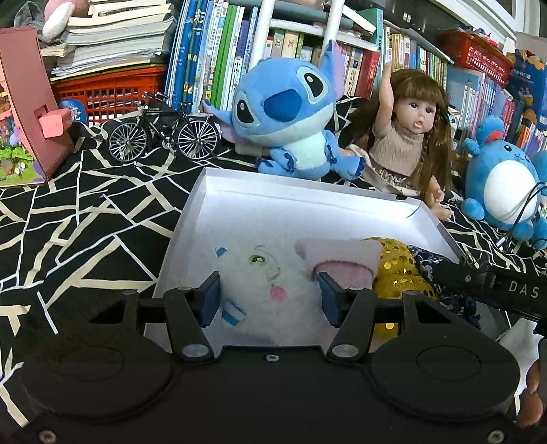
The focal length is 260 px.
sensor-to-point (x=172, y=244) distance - 18cm
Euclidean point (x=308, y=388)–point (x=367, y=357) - 2cm
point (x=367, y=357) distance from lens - 5cm
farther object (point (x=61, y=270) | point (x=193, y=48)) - point (x=193, y=48)
